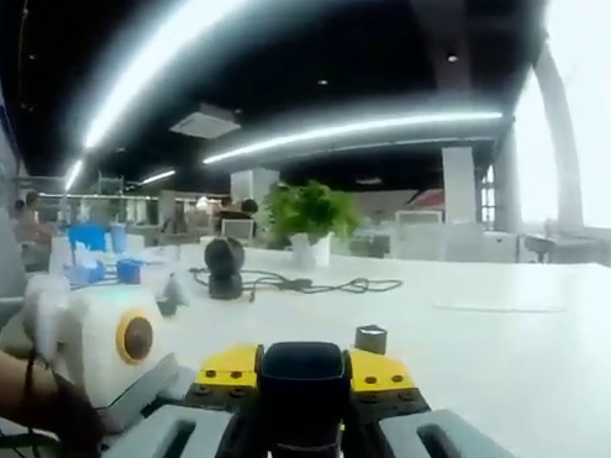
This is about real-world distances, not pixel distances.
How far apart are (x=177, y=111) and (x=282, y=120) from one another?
5.401 ft

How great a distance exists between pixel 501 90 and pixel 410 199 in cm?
272.2

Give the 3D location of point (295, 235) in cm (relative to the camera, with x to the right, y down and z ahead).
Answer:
(-3.4, 2.2, 90.9)

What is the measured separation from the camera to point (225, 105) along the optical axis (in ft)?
10.783

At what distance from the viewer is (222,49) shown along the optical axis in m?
2.110

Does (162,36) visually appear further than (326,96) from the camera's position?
No

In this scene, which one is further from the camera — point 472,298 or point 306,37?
point 306,37

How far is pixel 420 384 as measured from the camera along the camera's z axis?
0.755ft

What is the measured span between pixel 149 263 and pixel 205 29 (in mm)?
2303

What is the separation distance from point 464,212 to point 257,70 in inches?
159.11

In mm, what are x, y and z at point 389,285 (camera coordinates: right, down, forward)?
(225, 154, 666)

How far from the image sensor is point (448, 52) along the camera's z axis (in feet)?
6.486

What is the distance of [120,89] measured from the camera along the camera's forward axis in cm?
231.3

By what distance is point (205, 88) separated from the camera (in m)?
2.786

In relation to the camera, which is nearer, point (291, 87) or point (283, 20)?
point (283, 20)

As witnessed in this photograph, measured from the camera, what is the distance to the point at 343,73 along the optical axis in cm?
263.2

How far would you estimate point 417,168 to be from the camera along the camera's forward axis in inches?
182.00
